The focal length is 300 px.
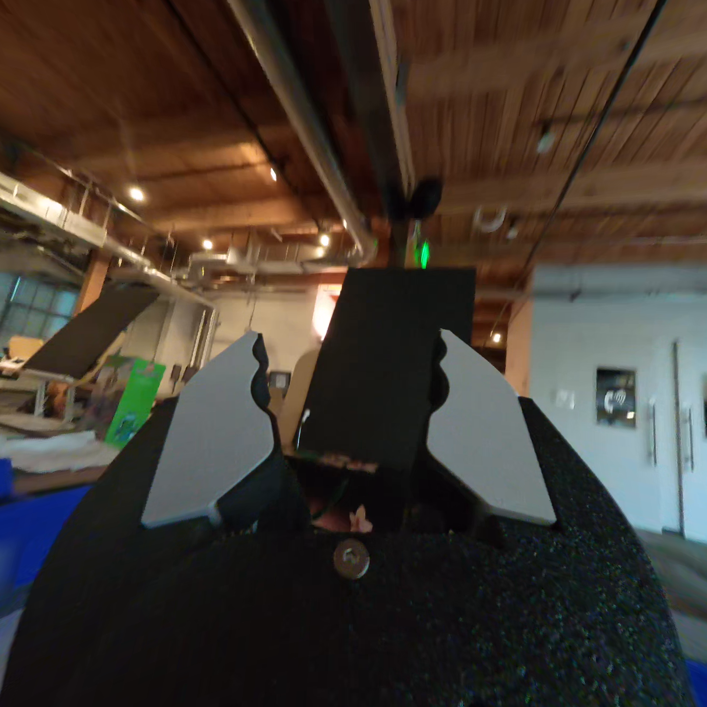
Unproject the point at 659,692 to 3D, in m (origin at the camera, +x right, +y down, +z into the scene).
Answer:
(0.041, 0.045, 0.040)

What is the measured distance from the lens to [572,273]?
4.326m

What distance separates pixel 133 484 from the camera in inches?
2.54

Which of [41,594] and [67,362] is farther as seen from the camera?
[67,362]

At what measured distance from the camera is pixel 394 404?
0.519 meters

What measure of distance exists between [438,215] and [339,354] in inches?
153.65

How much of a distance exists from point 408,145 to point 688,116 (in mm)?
2148

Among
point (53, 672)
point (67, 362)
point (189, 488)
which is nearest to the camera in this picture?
point (53, 672)

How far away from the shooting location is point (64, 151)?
3407mm

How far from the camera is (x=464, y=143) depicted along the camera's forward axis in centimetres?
278.6

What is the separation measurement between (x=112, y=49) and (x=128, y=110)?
2.055 feet

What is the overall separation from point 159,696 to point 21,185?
565.2 centimetres

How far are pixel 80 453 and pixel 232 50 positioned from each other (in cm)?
306.1

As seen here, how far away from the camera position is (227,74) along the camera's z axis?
2502 mm

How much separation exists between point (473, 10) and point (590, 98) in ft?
3.768

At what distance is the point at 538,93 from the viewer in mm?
2282

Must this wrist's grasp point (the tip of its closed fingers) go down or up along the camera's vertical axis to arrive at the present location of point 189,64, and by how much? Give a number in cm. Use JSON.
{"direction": "up", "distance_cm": 239.4}

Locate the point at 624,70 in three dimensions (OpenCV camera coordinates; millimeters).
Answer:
(1553, -1618, 1699)

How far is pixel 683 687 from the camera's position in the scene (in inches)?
1.59

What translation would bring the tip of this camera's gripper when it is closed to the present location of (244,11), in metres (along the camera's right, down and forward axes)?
(-0.518, -1.614, 1.266)

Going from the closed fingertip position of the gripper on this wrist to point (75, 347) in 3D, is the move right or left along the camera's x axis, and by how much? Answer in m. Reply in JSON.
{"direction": "left", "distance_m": 1.012}

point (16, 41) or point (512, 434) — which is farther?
point (16, 41)

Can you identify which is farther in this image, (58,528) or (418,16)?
(418,16)

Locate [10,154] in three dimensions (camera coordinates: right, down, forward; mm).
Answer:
(-4264, -2472, 3691)

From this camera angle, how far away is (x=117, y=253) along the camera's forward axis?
184.70 inches

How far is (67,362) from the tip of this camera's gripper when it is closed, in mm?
1337

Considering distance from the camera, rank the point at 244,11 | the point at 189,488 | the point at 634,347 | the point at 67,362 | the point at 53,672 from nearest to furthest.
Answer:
1. the point at 53,672
2. the point at 189,488
3. the point at 67,362
4. the point at 244,11
5. the point at 634,347
